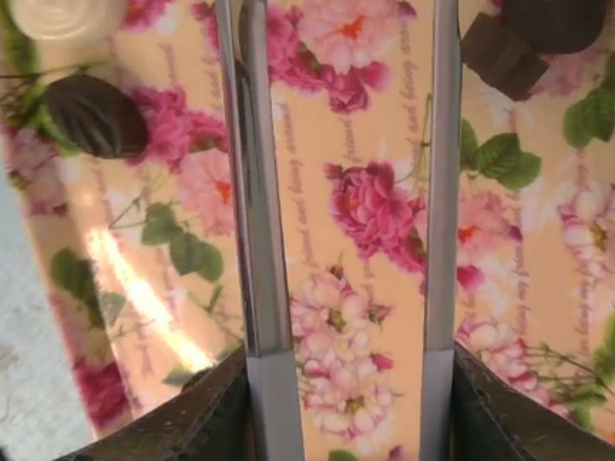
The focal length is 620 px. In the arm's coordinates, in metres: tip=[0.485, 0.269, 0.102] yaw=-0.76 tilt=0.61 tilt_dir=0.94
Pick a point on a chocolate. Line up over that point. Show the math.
Chocolate: pixel (69, 3)
Where the gripper would land: (372, 258)
Offset right in the picture ≈ -0.097 m
Offset up in the picture ≈ 0.089 m
Picture right, in the arm's axes = (cos(yaw), sin(yaw)) = (cos(-0.76), sin(-0.76)) = (0.725, -0.689)
Picture up, in the arm's axes = (-sin(yaw), cos(yaw)) = (0.689, 0.725)
Move = offset right · picture right + offset up · picture up = -0.097 · (0.725, -0.689) + 0.089 · (0.689, 0.725) = (-0.009, 0.131) m
New position = tip + move = (0.485, 0.269) + (-0.009, 0.131) = (0.476, 0.400) m
Length of the move = √((-0.009)² + 0.131²) = 0.131 m
Lined up before the move (within 0.02 m)? 0.131 ≥ 0.02, so no
